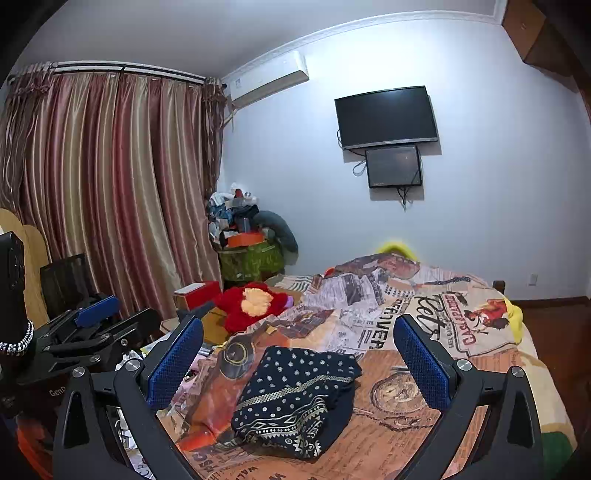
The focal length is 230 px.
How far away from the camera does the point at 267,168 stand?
6.681ft

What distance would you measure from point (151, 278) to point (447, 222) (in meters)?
2.251

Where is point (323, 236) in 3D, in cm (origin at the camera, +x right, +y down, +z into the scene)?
(21.1, -11.5, 193.6)

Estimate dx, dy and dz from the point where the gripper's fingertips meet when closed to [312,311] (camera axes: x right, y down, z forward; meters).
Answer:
(0.047, 0.176, 0.632)

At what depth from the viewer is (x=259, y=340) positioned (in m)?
0.573

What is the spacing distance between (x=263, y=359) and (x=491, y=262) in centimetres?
174.1

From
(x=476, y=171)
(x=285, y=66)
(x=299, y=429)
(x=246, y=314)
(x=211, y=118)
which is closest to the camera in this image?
(x=299, y=429)

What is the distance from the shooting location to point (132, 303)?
137.1 centimetres

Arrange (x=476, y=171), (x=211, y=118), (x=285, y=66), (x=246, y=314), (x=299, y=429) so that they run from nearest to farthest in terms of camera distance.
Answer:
(x=299, y=429)
(x=246, y=314)
(x=476, y=171)
(x=285, y=66)
(x=211, y=118)

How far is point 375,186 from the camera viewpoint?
154.2cm

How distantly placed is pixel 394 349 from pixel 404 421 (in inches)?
10.10

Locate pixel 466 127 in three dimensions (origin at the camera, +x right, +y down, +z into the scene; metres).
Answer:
(1.209, -0.876, 1.114)

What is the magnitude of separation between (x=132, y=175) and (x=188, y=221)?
2.189 feet

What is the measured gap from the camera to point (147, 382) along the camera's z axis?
61mm

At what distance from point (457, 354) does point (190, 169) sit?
88.12 inches

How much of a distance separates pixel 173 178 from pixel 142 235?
60.0cm

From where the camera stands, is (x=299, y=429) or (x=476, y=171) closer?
(x=299, y=429)

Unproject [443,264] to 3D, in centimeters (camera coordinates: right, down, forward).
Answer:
(110.3, 11.7, 147.7)

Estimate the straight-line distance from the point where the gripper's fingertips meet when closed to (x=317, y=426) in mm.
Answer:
250

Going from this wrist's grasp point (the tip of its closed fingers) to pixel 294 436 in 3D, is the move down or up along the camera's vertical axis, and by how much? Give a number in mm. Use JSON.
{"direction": "down", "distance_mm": 258}

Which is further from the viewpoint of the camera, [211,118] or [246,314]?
[211,118]

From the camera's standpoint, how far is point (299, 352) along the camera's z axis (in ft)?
1.478

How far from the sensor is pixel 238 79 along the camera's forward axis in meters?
1.798

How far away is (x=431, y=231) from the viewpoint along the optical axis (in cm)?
147.1

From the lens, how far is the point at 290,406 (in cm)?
32.3

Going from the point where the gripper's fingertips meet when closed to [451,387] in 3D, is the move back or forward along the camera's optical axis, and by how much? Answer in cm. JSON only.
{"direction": "back", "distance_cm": 6.8}

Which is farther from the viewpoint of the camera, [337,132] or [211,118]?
[211,118]
